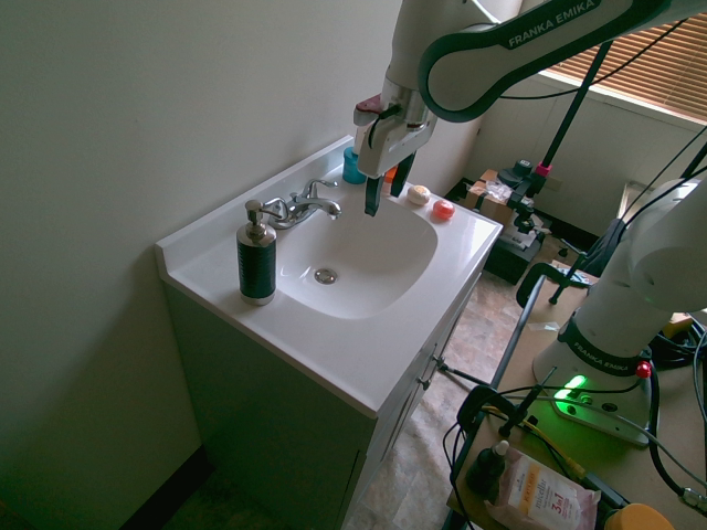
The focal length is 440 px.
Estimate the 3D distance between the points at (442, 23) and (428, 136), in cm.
22.0
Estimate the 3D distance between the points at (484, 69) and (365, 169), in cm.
22.5
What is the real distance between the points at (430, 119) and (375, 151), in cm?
10.6
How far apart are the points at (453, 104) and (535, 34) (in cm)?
10.6
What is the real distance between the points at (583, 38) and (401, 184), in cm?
39.6
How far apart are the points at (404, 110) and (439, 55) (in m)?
0.14
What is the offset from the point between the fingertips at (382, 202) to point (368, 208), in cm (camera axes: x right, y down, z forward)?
-2.7, 1.5, -3.7
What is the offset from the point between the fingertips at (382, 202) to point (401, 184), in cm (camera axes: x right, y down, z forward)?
3.5, -3.4, 0.8
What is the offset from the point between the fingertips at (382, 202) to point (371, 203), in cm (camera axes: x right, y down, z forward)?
-2.2, 0.9, -4.9
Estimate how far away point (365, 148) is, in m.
0.64
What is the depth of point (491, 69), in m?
0.48
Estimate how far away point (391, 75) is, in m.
0.63
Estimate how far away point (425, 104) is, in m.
0.55
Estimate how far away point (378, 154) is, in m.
0.63
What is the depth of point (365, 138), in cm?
63.5
